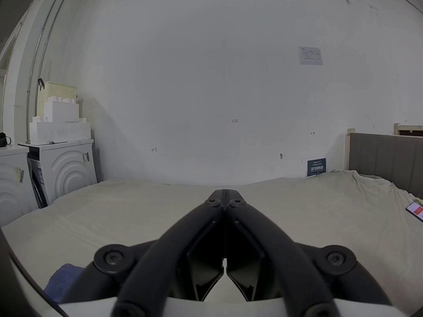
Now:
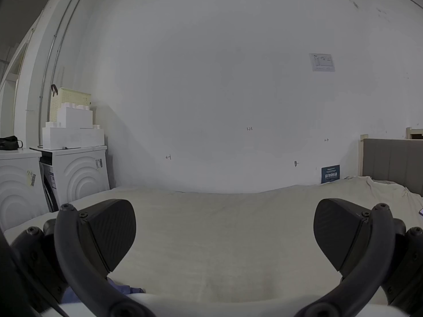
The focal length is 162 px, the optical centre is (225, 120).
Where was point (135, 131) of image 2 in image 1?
[122, 123]
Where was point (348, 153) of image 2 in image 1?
[334, 147]
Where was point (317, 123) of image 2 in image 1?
[303, 117]
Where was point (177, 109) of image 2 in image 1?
[163, 101]
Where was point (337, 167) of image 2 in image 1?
[323, 160]
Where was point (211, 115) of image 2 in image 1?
[197, 107]
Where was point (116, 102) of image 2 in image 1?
[102, 94]
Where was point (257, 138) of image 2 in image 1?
[243, 130]
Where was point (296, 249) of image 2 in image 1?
hidden
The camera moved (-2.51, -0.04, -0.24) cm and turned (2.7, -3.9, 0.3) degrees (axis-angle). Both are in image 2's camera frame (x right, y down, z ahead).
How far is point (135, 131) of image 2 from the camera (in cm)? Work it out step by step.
Match in image 1: (122, 123)
Lens distortion: too large to triangulate
Estimated depth: about 127.2 cm
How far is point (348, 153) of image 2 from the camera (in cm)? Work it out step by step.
Match in image 1: (334, 147)
Lens distortion: too large to triangulate
Estimated depth: about 106.9 cm
